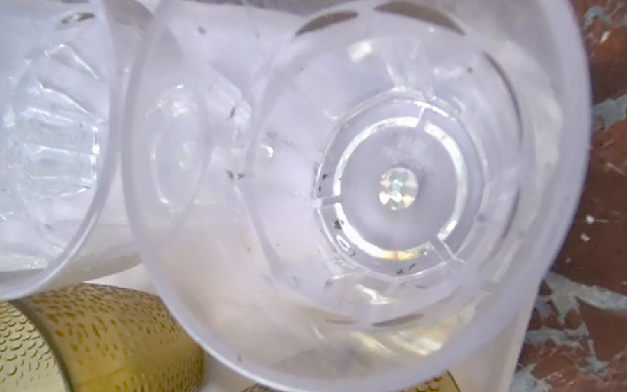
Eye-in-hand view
Input: depth from camera for point (614, 217)
Answer in millimetres. Roughly is fine.
Output: about 149 mm
Input: camera to point (362, 168) distance pls
Answer in millimetres. Roughly is fine.
Output: about 167 mm
Input: Any idea how far point (604, 89) is from point (123, 192)? Answer in millimetres. Roughly is fine.
Output: about 143 mm
Input: Is the camera more than 46 mm away from point (123, 192)?
Output: yes
